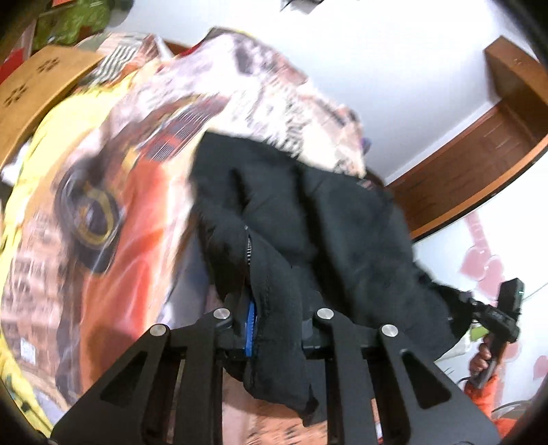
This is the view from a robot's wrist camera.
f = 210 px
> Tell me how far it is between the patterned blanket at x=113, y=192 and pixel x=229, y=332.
10.9 inches
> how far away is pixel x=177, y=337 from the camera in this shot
2.5 inches
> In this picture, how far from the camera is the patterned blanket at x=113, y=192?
9.1 inches
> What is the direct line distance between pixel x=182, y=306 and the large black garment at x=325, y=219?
8.7 inches
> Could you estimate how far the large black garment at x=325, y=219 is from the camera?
10.9 inches
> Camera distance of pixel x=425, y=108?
54.8 inches
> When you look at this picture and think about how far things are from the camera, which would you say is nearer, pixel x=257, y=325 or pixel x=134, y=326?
pixel x=257, y=325
